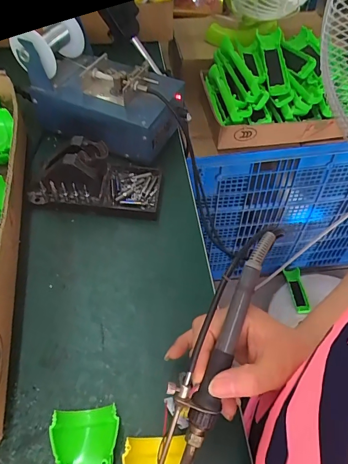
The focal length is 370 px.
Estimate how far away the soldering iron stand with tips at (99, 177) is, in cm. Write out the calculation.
Edge pixels: (33, 168), (161, 182)
True size ~ 15.5 cm
Apparent size = sqrt((161 - 33)**2 + (182 - 168)**2) = 129 px
Distance = focal length * true size / apparent size = 370 * 15.5 / 129 = 44.5 cm
